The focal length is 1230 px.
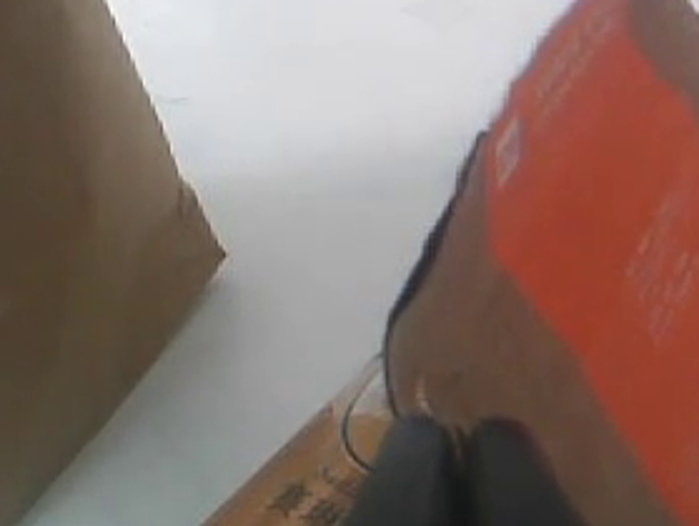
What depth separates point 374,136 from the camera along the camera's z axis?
54.0 cm

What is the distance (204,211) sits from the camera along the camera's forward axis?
522 mm

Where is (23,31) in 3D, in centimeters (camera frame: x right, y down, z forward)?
(-9.4, -6.7, 36.2)

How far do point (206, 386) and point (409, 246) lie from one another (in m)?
0.094

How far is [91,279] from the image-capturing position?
0.415 metres

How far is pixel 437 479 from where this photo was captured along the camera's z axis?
99 mm

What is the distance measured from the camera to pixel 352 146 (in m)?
0.539

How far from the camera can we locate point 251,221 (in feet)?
1.659

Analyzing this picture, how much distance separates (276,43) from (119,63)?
236 mm

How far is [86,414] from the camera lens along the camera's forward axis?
16.81 inches

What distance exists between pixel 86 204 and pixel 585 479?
0.261 meters

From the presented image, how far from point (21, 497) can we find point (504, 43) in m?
0.310

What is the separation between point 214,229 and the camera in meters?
0.509

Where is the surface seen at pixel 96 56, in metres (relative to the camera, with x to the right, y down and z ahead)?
(-0.081, -0.066, 0.398)

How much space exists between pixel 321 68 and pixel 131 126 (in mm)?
197

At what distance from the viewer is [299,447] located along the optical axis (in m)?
0.367

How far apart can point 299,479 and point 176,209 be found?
0.466 feet

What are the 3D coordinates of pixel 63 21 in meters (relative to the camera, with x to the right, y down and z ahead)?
(-0.086, -0.073, 0.378)
